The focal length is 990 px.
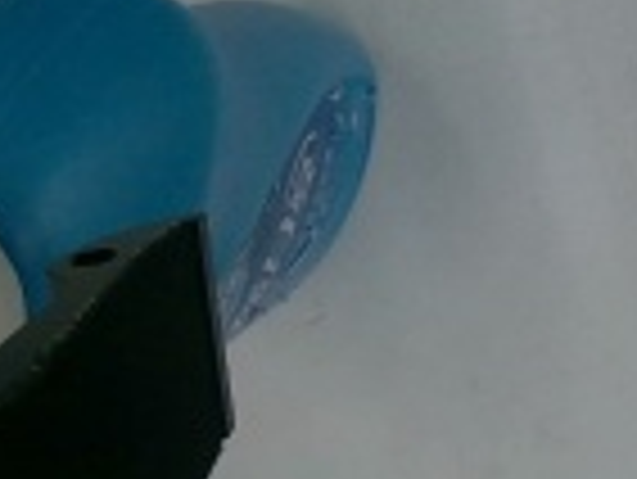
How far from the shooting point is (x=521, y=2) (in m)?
0.288

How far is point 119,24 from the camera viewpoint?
0.160 meters

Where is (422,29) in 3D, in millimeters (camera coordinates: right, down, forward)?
(31, -63, 296)

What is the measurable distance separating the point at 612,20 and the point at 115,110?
0.180 metres

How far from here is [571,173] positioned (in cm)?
29.3

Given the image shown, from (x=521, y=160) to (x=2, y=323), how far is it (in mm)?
192

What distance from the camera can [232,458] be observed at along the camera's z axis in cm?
33.3

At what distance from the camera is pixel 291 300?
320 millimetres

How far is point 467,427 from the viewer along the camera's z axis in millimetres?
315

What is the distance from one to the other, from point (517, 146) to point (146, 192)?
0.544 ft

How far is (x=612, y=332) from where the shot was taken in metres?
0.299

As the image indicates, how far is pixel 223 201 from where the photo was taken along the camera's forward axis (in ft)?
0.579

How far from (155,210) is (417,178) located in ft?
0.524

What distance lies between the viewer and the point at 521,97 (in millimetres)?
293

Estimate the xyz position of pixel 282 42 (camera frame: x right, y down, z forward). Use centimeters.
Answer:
(-0.7, -4.5, 22.9)

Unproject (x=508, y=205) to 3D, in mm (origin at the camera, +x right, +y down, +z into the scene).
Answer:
(58, -10, 299)

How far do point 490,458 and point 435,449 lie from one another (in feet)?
0.058
